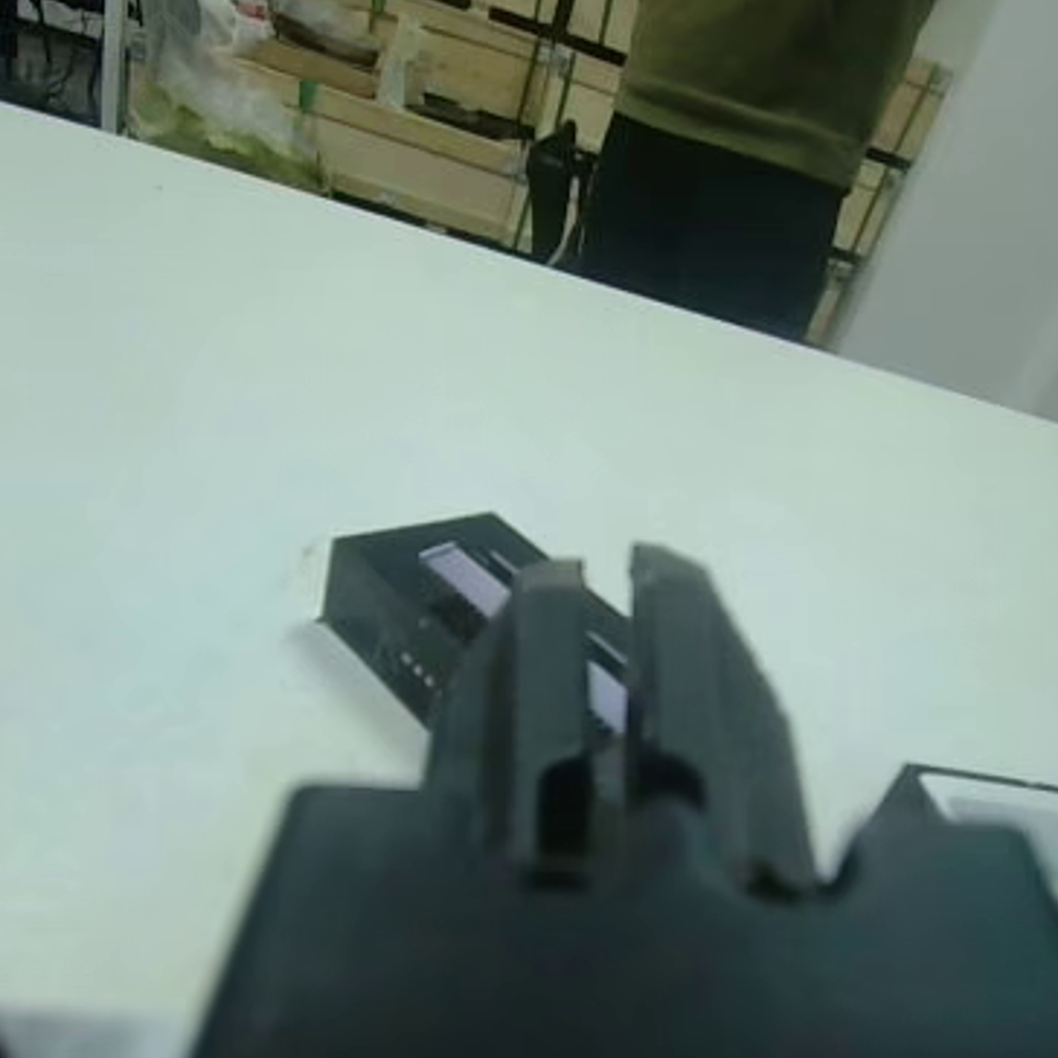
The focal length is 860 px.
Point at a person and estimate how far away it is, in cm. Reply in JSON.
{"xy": [768, 59], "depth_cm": 94.8}
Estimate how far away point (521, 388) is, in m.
0.415
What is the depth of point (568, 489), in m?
0.343
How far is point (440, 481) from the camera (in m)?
0.319
